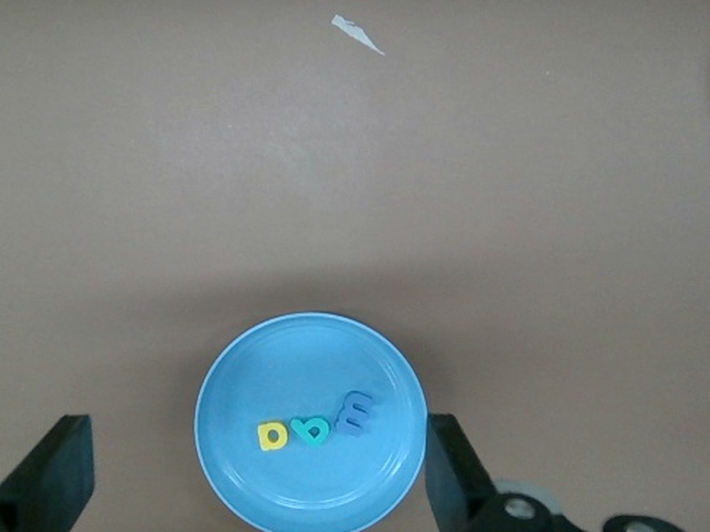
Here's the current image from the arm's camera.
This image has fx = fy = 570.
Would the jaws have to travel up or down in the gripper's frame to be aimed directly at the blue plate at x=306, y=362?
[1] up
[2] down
[2]
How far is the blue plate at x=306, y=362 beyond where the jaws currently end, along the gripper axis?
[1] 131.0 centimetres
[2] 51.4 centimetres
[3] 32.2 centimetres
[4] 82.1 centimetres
[3]
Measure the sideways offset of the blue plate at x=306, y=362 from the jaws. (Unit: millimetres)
19 millimetres to the right
